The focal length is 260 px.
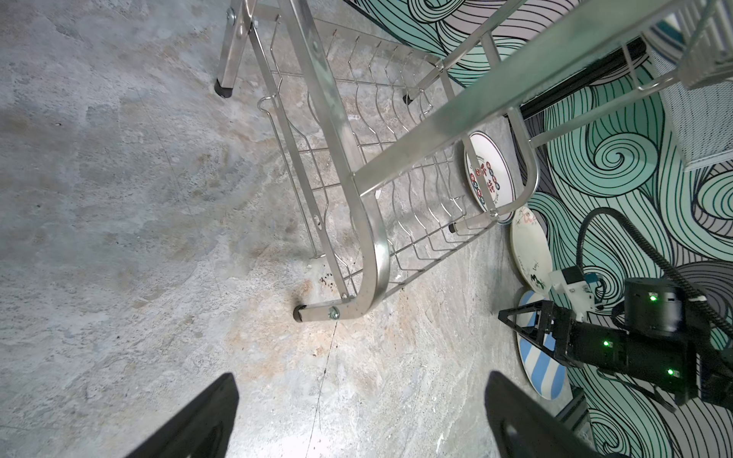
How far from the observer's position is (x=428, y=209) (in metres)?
0.430

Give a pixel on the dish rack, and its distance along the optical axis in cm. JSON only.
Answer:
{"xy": [368, 238], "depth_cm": 14.0}

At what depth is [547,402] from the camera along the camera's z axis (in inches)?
20.74

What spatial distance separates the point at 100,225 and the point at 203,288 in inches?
3.14

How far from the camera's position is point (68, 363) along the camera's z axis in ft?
0.514

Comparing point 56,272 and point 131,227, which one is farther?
point 131,227

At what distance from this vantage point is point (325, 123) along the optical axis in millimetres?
144

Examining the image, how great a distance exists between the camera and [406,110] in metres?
0.459

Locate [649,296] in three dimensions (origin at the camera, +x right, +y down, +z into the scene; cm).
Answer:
(35.1, 7.8, 32.4)

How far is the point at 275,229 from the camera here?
10.31 inches

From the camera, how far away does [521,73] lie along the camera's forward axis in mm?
77

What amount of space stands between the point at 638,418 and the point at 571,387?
0.121 meters

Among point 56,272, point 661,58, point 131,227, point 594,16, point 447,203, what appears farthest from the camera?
point 661,58

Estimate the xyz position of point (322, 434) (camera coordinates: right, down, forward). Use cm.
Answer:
(-4.2, 18.4, 24.1)

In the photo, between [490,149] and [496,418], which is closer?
[496,418]

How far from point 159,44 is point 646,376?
644mm

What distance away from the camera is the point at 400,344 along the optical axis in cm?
32.6

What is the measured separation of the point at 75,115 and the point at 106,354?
0.163m
